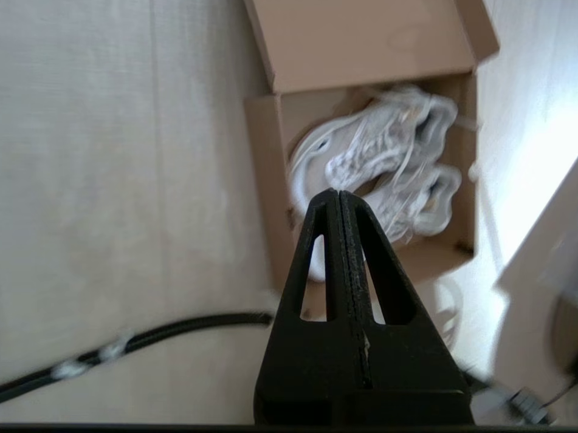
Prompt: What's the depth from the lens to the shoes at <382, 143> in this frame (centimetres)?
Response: roughly 58.6 centimetres

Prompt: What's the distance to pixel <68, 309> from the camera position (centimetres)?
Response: roughly 53.6 centimetres

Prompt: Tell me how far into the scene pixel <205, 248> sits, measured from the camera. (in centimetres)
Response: roughly 60.0 centimetres

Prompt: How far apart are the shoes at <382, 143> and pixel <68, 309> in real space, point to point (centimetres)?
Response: roughly 49.8 centimetres

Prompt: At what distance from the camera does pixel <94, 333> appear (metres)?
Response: roughly 0.556 metres

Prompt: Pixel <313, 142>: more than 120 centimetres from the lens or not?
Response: no

